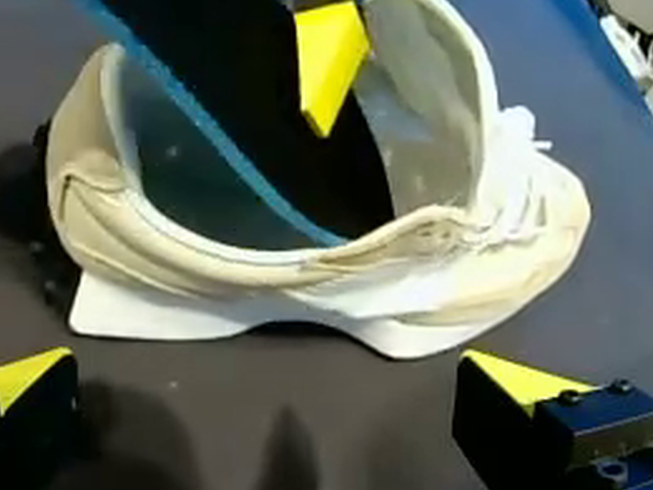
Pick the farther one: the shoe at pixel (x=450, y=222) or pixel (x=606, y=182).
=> pixel (x=606, y=182)
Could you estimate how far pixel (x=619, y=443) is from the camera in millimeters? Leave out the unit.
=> 64
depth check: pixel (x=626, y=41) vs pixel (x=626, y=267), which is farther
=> pixel (x=626, y=41)
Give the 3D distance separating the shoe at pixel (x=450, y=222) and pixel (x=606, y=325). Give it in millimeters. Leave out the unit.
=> 220
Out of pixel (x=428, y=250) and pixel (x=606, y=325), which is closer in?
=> pixel (x=428, y=250)
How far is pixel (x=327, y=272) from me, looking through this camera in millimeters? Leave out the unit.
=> 177
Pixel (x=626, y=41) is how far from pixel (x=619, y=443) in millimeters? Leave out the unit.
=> 2553
